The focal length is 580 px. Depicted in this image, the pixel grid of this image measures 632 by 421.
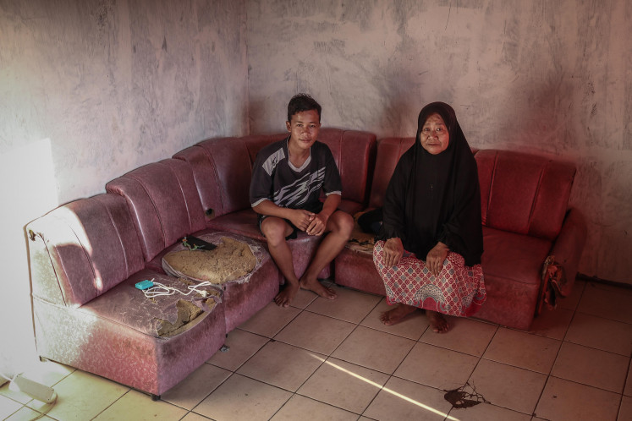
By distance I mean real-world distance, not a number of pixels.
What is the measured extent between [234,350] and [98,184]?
1.28 metres

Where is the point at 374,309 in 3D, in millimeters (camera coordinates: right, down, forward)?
(373, 635, 3703)

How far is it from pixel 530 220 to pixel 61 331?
114 inches

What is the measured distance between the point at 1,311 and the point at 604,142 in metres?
3.69

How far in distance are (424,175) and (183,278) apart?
4.95 feet

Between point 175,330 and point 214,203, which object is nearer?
point 175,330

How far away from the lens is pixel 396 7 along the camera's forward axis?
4.10m

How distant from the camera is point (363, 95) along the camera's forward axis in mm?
4422

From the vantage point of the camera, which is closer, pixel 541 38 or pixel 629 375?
pixel 629 375

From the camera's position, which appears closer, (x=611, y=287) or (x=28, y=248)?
(x=28, y=248)

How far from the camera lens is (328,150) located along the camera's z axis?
3.86 metres

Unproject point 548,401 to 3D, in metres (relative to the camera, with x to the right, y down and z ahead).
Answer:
(1.14, 0.94, 2.85)

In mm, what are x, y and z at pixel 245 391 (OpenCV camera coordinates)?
(-355, 916, 2926)

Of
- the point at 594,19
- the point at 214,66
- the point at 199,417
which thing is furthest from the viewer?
the point at 214,66

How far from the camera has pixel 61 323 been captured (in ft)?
9.80

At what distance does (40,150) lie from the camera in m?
3.07

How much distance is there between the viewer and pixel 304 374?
10.0 ft

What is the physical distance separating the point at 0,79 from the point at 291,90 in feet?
7.57

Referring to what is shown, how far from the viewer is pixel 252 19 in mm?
4660

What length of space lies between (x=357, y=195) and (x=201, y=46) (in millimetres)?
1575

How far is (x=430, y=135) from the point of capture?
3.27 meters

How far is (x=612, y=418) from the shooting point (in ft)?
8.95

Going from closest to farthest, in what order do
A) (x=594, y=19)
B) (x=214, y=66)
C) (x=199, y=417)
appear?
(x=199, y=417), (x=594, y=19), (x=214, y=66)
